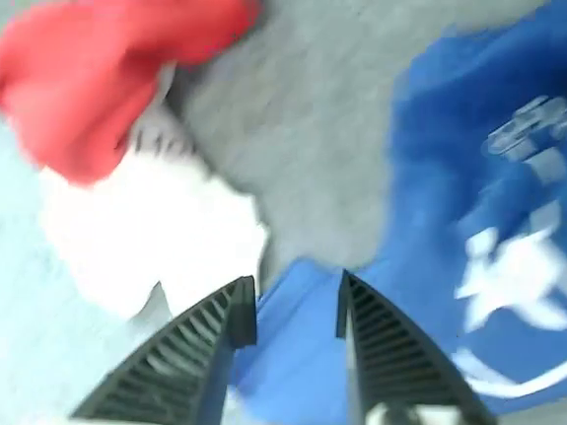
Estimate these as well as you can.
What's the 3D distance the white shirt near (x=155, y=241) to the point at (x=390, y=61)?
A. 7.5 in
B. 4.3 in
A. 7.5 in
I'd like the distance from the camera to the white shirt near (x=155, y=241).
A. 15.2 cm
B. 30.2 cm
B. 30.2 cm
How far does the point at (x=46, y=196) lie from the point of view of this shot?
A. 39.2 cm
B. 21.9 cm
A. 39.2 cm
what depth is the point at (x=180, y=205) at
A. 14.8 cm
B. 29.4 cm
B. 29.4 cm
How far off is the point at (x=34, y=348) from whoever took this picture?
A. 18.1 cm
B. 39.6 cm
B. 39.6 cm
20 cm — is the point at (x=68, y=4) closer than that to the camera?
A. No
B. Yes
A. No
